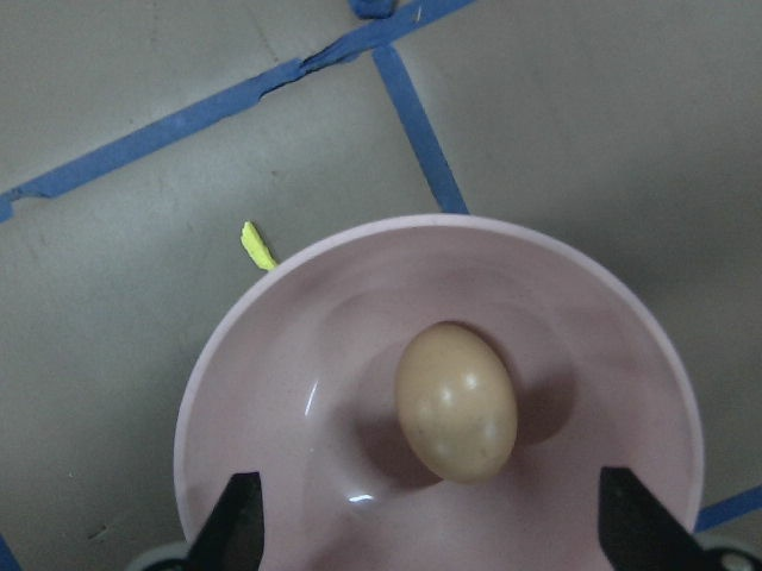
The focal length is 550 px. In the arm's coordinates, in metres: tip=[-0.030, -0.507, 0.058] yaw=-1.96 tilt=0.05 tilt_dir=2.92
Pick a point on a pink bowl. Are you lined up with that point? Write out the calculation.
Pink bowl: at (289, 399)
Spot straight below the gripper: (419, 440)
Gap right in the image ≈ -0.047 m
Gap up in the image ≈ 0.009 m
Image right, in the arm's axes = (cos(yaw), sin(yaw)) = (cos(-1.96), sin(-1.96)) = (-0.379, -0.925)
Image up, in the arm's axes = (-sin(yaw), cos(yaw)) = (0.925, -0.379)
Move = gap right * image right + gap up * image up = -0.047 * (-0.379, -0.925) + 0.009 * (0.925, -0.379) = (0.026, 0.040) m
New position = tip + move = (-0.030, -0.507) + (0.026, 0.040) = (-0.004, -0.467) m
Length of the move = sqrt(0.026^2 + 0.040^2) = 0.048 m
Lined up (within 0.02 m)? 0.048 >= 0.02, so no
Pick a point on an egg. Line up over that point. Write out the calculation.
Egg: at (454, 389)
Spot straight below the gripper: (419, 440)
Gap right in the image ≈ 0.012 m
Gap up in the image ≈ 0.018 m
Image right, in the arm's axes = (cos(yaw), sin(yaw)) = (cos(-1.96), sin(-1.96)) = (-0.379, -0.925)
Image up, in the arm's axes = (-sin(yaw), cos(yaw)) = (0.925, -0.379)
Move = gap right * image right + gap up * image up = 0.012 * (-0.379, -0.925) + 0.018 * (0.925, -0.379) = (0.012, -0.018) m
New position = tip + move = (-0.030, -0.507) + (0.012, -0.018) = (-0.018, -0.525) m
Length of the move = sqrt(0.012^2 + (-0.018)^2) = 0.022 m
Already lined up (within 0.02 m)? 0.022 >= 0.02, so no
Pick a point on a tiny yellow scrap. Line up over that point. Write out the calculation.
Tiny yellow scrap: at (253, 243)
Spot straight below the gripper: (419, 440)
Gap right in the image ≈ -0.061 m
Gap up in the image ≈ 0.067 m
Image right, in the arm's axes = (cos(yaw), sin(yaw)) = (cos(-1.96), sin(-1.96)) = (-0.379, -0.925)
Image up, in the arm's axes = (-sin(yaw), cos(yaw)) = (0.925, -0.379)
Move = gap right * image right + gap up * image up = -0.061 * (-0.379, -0.925) + 0.067 * (0.925, -0.379) = (0.085, 0.031) m
New position = tip + move = (-0.030, -0.507) + (0.085, 0.031) = (0.055, -0.476) m
Length of the move = sqrt(0.085^2 + 0.031^2) = 0.090 m
Already lined up (within 0.02 m)? 0.090 >= 0.02, so no
